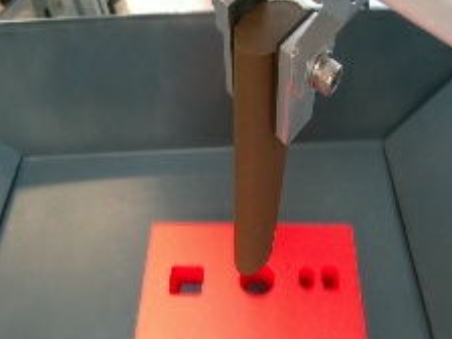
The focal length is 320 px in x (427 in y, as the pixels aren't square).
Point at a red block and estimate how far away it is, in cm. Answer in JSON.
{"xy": [200, 321], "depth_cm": 31.5}
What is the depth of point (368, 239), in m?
0.41
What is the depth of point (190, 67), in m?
0.40
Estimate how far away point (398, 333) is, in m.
0.36
